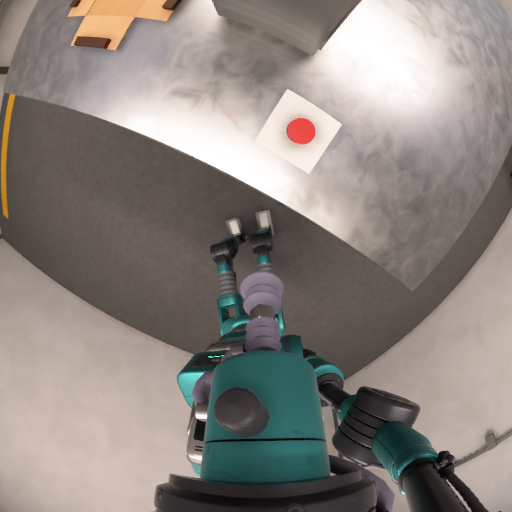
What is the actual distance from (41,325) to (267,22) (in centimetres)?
278.7

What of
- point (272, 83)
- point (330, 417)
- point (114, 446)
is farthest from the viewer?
point (330, 417)

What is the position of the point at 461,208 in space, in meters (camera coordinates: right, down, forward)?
(0.588, -0.136, 0.417)

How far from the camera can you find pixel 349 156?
38.7 centimetres

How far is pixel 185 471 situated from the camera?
47.01 inches

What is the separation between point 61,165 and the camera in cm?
117.1

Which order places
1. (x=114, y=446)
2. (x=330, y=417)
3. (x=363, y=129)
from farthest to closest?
(x=330, y=417), (x=114, y=446), (x=363, y=129)

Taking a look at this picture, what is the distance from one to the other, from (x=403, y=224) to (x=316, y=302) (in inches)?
56.67

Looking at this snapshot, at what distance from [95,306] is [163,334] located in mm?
893

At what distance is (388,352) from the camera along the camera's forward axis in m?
2.240

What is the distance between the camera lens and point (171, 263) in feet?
5.362

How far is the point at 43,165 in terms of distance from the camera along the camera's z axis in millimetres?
1146

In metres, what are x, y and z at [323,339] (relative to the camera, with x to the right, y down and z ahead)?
(0.705, 0.871, 2.090)

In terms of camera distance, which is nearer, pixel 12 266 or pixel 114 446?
pixel 114 446

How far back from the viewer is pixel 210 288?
1.753 meters

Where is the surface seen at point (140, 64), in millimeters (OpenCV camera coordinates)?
(-240, -398, 282)

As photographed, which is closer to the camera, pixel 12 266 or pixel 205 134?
pixel 205 134

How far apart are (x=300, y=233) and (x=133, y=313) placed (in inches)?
72.36

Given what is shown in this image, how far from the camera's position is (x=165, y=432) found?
1434 mm

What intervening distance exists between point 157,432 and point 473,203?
2.557m

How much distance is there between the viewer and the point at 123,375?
1.655 meters

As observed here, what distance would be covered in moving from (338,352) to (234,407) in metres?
2.626

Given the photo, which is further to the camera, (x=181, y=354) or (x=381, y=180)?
(x=181, y=354)
